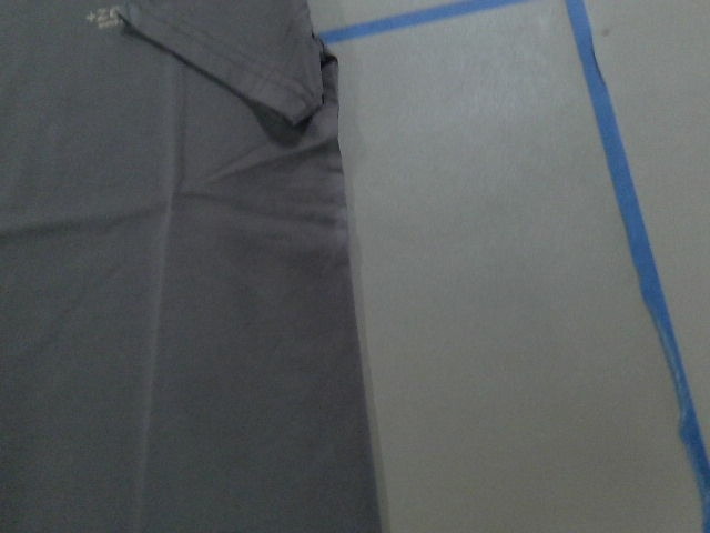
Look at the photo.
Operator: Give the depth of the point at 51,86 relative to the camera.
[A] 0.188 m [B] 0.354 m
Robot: B
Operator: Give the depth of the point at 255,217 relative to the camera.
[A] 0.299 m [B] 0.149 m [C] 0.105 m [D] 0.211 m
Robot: A
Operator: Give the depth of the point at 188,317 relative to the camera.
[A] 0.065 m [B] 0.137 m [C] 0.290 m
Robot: C
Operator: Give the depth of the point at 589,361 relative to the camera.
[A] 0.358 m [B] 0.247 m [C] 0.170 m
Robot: B
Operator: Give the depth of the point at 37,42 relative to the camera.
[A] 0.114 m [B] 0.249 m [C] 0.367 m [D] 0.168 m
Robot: C
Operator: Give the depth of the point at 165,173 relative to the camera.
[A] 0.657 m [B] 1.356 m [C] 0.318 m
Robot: C
